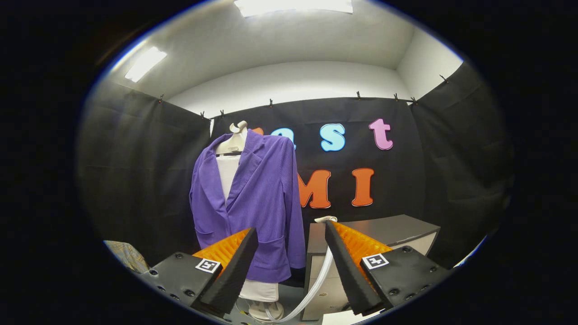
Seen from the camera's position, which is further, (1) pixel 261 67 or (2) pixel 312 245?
(1) pixel 261 67

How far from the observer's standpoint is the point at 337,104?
113.0cm

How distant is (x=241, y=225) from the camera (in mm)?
428

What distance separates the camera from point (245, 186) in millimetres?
458

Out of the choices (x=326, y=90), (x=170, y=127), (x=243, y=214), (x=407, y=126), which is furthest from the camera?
(x=326, y=90)

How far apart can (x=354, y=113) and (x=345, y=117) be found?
9.8cm

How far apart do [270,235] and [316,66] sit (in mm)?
2485

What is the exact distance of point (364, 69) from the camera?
1606mm

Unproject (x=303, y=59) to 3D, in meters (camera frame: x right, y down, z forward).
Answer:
(0.178, -2.027, 1.762)

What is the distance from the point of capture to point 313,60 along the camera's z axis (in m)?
1.77

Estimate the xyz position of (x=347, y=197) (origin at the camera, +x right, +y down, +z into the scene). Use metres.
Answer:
(0.401, 0.247, 1.024)

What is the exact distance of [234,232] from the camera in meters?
0.42

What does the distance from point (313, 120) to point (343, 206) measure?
81.3cm

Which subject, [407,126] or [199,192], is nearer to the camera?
[199,192]

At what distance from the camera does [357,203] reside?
3.270ft

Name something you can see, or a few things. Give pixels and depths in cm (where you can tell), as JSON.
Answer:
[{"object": "translucent hose", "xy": [324, 270], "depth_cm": 32.1}, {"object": "purple jacket", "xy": [252, 199], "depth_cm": 45.2}, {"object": "white inner garment", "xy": [227, 174], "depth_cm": 49.7}, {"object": "dark cabinet", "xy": [388, 230], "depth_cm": 48.1}, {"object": "pale mannequin form", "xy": [235, 141], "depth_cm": 53.6}, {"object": "pale fitting", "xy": [326, 219]}]

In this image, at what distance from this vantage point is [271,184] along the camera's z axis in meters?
0.45
